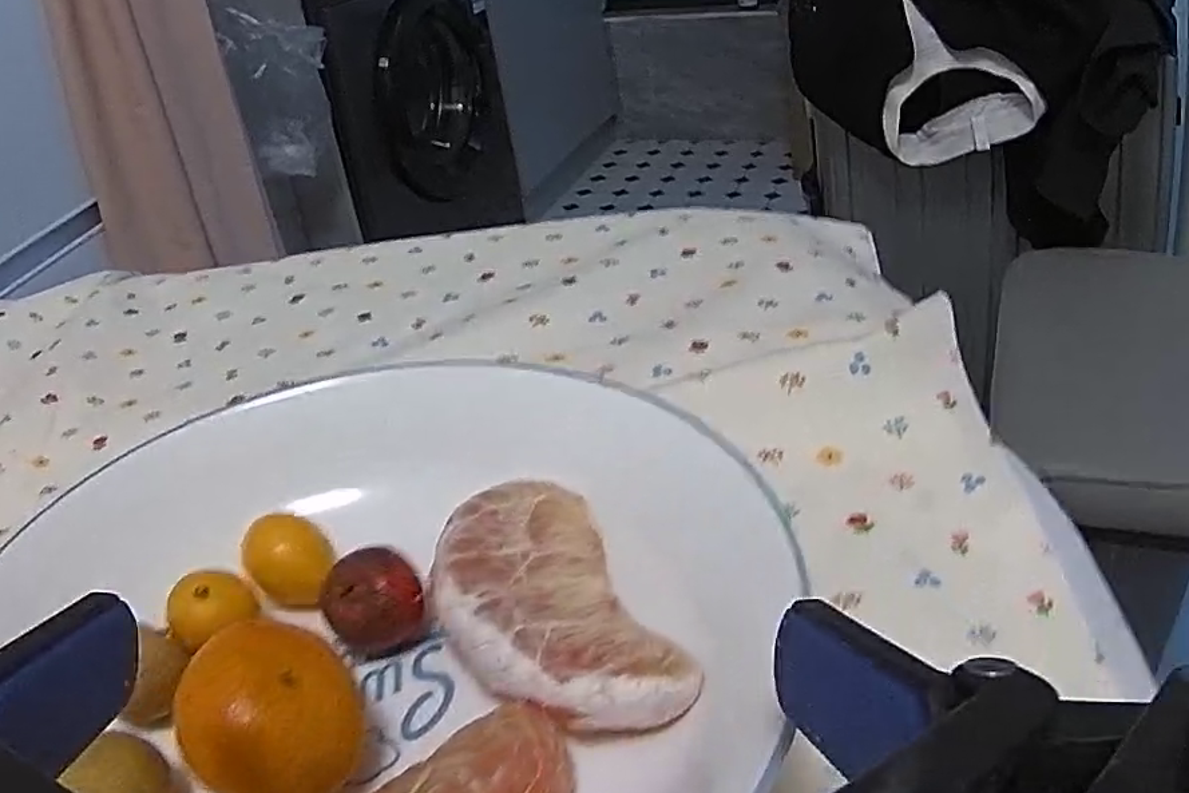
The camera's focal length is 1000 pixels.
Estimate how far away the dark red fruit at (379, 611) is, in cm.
23.9
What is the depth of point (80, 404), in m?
0.40
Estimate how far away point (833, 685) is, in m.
0.11
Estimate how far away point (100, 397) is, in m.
0.40
